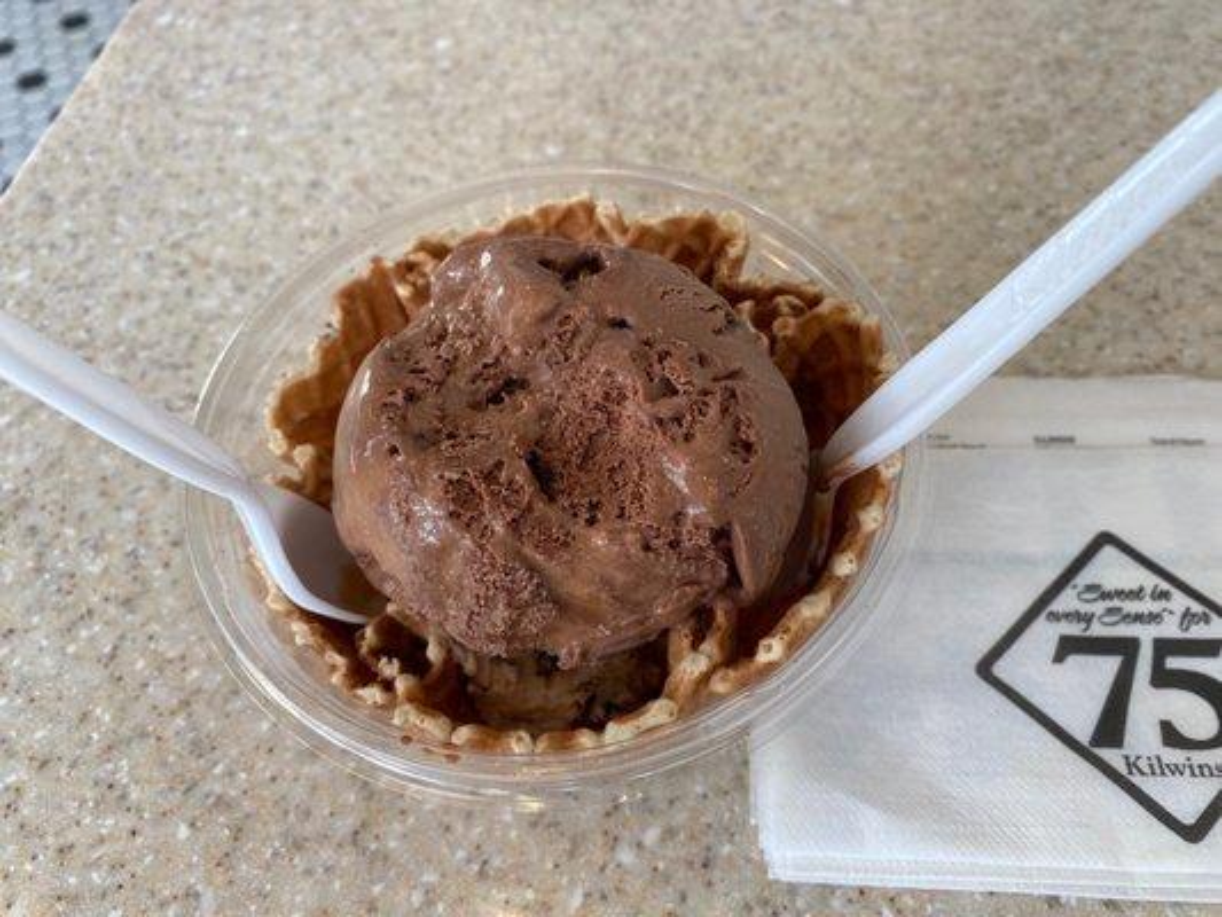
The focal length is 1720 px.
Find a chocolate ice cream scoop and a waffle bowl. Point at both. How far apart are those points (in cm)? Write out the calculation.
Chocolate ice cream scoop: pixel (567, 452), depth ≈ 25.8 cm
Waffle bowl: pixel (436, 679), depth ≈ 26.9 cm
Gap in the image plane ≈ 4.1 cm
Depth gap = 26.9 - 25.8 = 1.1 cm
Total distance = √(gap in the image plane² + depth gap²) = √(4.1² + 1.1²) = 4.2 cm
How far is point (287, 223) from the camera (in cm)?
34.4
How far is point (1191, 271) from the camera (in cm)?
31.6
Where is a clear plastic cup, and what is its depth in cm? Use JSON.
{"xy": [303, 670], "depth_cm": 26.9}
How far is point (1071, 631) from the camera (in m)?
0.28
